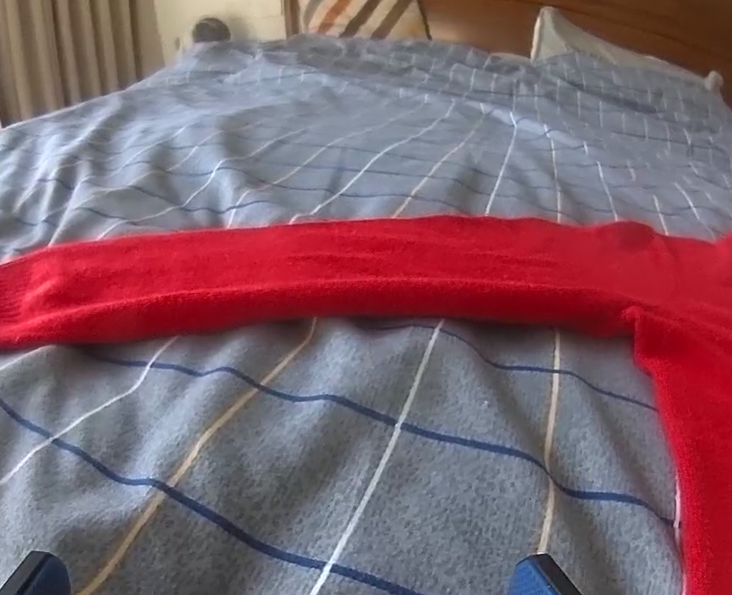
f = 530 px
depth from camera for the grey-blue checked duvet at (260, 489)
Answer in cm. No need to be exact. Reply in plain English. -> The grey-blue checked duvet at (260, 489) is at a depth of 13 cm.
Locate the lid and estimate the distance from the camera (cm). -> No lid in view, so I can't say.
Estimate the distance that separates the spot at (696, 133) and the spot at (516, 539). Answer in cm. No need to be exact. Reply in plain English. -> Measured point to point, the spot at (696, 133) and the spot at (516, 539) are 123 cm apart.
